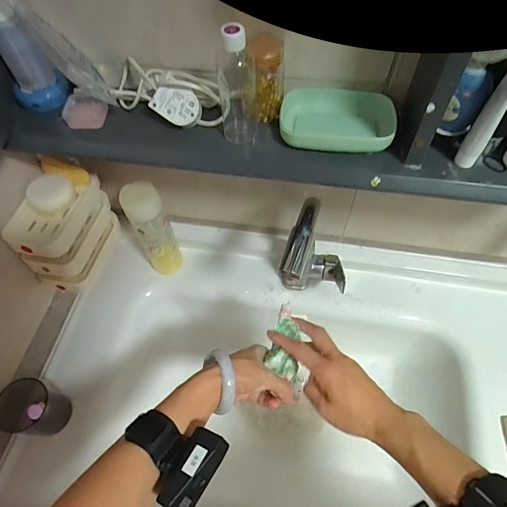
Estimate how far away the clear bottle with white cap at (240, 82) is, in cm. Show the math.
Edge pixels: (232, 22), (240, 144)
True span ≈ 13.0 cm
Span in the image = sqrt((240 - 232)^2 + (144 - 22)^2) = 122 px
Focal length ≈ 370 px
Depth = focal length * true span / span in the image = 370 * 13.0 / 122 = 39.4 cm
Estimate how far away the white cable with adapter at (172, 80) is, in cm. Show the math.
Edge pixels: (111, 89), (226, 117)
True span ≈ 14.1 cm
Span in the image = sqrt((226 - 111)^2 + (117 - 89)^2) = 118 px
Depth = focal length * true span / span in the image = 370 * 14.1 / 118 = 44.2 cm
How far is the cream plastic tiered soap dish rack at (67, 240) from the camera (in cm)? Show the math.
Edge pixels: (4, 242), (106, 194)
True span ≈ 17.5 cm
Span in the image = sqrt((106 - 4)^2 + (242 - 194)^2) = 113 px
Depth = focal length * true span / span in the image = 370 * 17.5 / 113 = 57.3 cm
